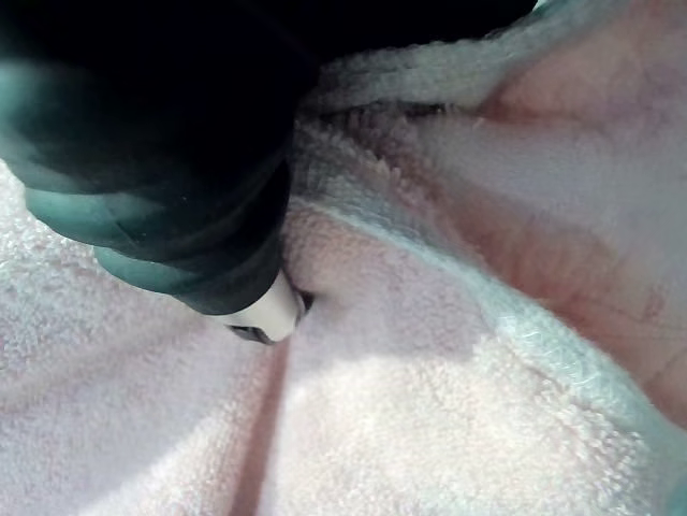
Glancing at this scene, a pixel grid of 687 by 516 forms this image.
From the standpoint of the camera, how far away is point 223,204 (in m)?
0.059

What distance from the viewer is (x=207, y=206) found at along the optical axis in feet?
0.186

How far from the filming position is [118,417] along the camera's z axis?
10.0 centimetres

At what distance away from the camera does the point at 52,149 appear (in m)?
0.042

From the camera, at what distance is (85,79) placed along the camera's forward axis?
4.0 centimetres

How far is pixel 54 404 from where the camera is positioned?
0.323ft

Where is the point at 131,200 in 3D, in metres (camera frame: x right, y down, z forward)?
(-0.032, -0.011, 0.052)

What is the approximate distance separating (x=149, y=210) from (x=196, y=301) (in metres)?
0.023

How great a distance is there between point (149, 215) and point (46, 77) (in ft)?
0.071

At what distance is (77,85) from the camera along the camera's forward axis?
4.0cm

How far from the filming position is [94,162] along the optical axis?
4.5cm

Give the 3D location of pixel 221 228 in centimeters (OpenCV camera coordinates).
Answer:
(-2.1, -0.8, 6.1)

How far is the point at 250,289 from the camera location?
0.072 meters

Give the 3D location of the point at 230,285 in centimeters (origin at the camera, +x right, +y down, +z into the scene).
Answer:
(-2.1, 0.3, 6.6)

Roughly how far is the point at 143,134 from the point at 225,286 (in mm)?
30
